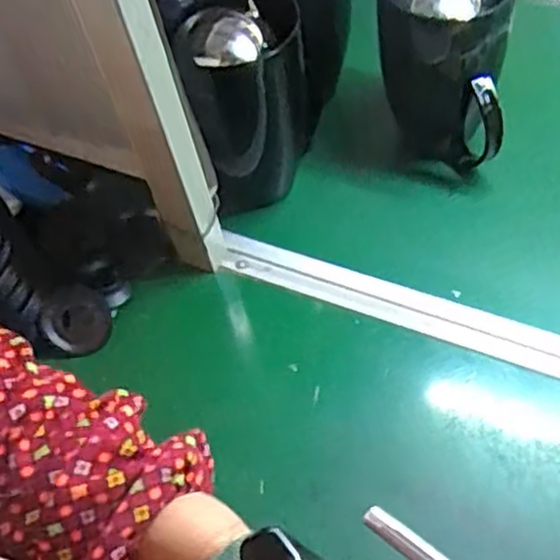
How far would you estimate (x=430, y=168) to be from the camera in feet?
2.510

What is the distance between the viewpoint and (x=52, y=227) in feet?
2.465

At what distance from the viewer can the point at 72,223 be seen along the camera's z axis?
754 millimetres

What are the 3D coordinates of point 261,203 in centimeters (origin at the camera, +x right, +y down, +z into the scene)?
(-1.6, -7.8, 78.0)

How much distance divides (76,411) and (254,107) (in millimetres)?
397

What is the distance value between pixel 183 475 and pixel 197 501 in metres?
0.016

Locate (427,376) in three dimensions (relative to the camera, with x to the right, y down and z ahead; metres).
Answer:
(0.134, 0.087, 0.623)

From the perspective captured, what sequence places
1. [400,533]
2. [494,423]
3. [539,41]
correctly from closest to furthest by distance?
[400,533] < [494,423] < [539,41]

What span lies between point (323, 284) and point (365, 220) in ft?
0.354

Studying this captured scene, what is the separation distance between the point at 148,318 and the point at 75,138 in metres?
0.185

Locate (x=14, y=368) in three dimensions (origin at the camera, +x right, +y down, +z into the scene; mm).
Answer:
(-139, 49, 397)

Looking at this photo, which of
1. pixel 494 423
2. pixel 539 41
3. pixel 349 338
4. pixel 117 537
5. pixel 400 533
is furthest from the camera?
pixel 539 41

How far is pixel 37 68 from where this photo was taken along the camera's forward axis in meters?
0.707

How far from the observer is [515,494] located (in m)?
0.543

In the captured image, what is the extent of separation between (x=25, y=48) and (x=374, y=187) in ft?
1.121

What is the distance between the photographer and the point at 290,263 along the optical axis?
2.361 ft

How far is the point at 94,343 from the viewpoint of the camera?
2.287 feet

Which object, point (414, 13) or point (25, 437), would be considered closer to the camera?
point (25, 437)

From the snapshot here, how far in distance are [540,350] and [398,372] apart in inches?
5.28

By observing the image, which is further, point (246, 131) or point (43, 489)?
point (246, 131)

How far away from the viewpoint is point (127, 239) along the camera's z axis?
2.432ft

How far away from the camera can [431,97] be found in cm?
76.5

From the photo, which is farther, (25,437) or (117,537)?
(25,437)
